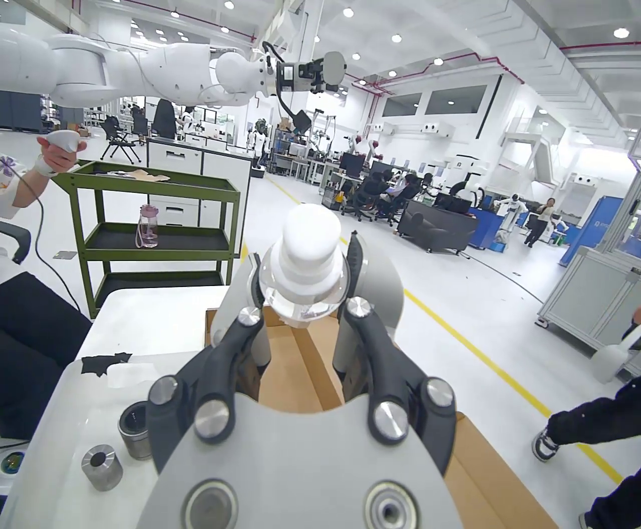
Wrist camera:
- the point at (341, 117) depth from viewpoint: 578 centimetres.
- the point at (387, 361)/the point at (413, 261) farther from lens: The point at (413, 261).
- the point at (168, 215) camera range: 173 centimetres.
- the point at (168, 215) / the point at (413, 261) distance: 244 centimetres.
